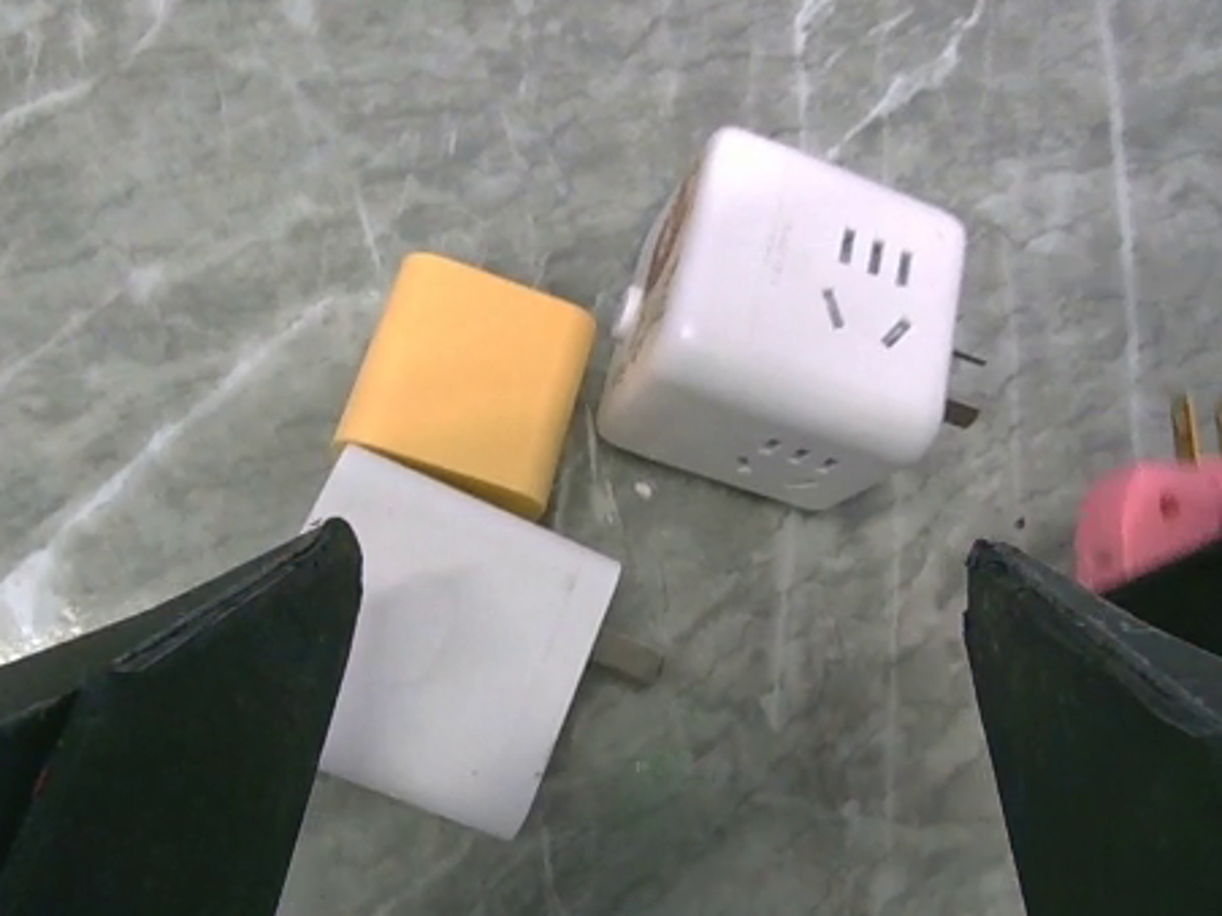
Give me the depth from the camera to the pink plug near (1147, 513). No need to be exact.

22 cm

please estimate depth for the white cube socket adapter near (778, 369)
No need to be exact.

19 cm

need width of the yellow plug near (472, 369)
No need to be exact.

4 cm

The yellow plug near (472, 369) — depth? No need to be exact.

20 cm

